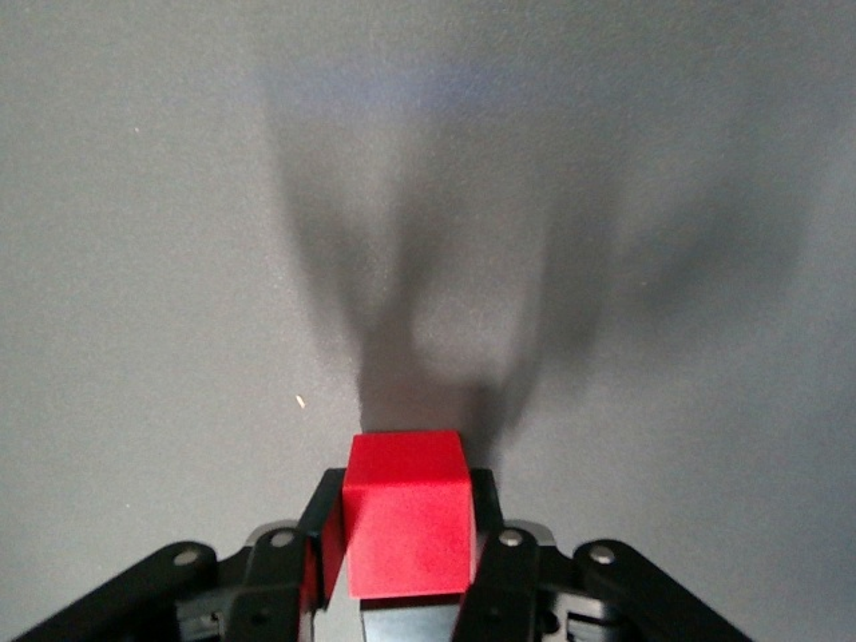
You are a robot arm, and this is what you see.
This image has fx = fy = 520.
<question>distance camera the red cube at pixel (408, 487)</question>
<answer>Maybe 13.9 centimetres.</answer>
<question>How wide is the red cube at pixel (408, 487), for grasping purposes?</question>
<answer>It's about 3.5 centimetres across.</answer>
